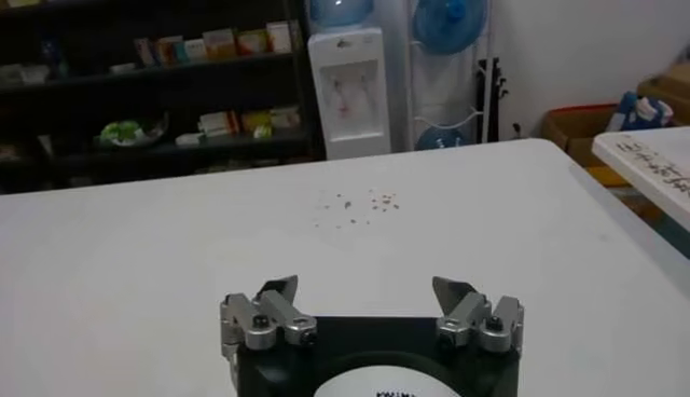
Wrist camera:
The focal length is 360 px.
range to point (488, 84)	4.8 feet
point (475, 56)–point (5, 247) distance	5.9 feet
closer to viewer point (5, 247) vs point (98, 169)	Point (5, 247)
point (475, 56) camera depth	5.6 feet
